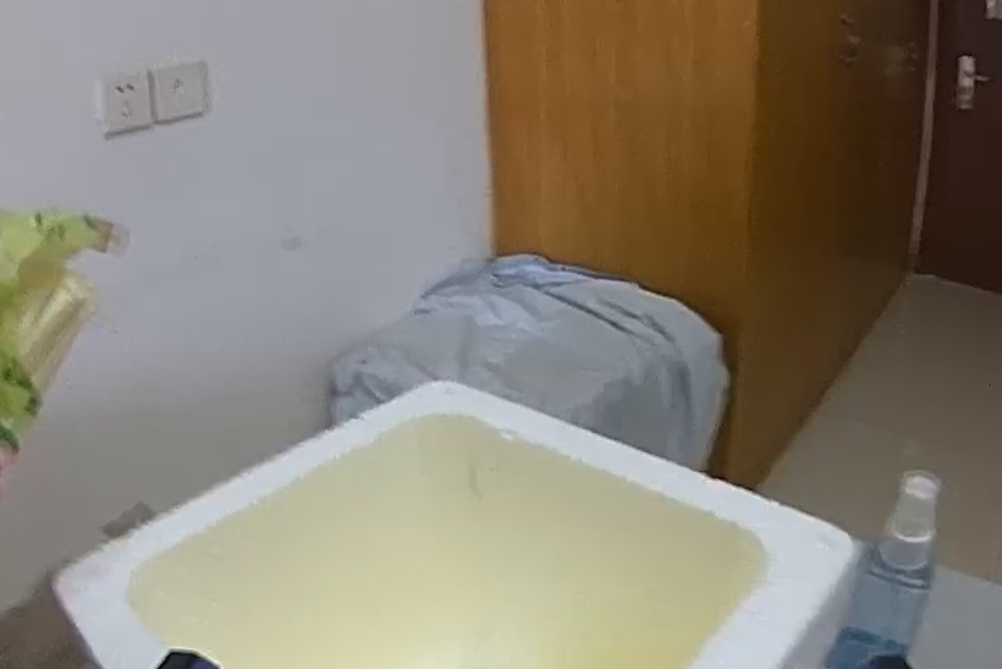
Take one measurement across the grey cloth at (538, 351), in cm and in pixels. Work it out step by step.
Physical size ≈ 65.2 cm
Edges: (380, 332), (727, 375)
Size in the image = √((727 - 380)² + (375 - 332)²) = 350 px
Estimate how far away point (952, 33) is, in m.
2.687
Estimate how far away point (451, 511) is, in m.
0.300
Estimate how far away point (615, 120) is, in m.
1.323
